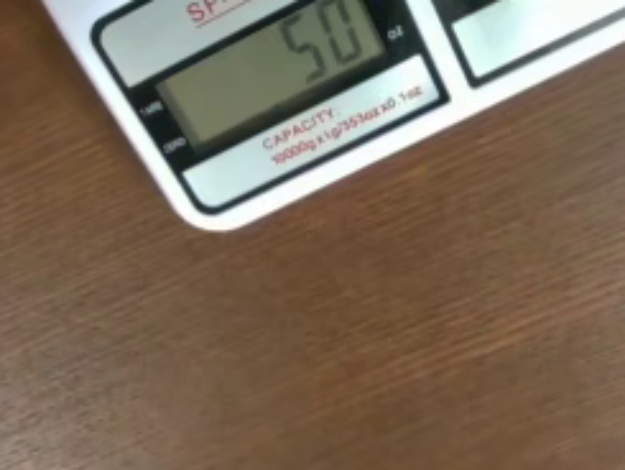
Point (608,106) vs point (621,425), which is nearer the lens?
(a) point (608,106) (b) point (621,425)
a
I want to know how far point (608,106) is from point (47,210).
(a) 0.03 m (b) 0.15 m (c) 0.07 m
b
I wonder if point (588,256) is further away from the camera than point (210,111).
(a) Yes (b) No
a
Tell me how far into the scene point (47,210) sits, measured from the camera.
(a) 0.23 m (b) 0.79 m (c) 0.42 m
a
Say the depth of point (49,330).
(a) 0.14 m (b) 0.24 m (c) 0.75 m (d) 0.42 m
b
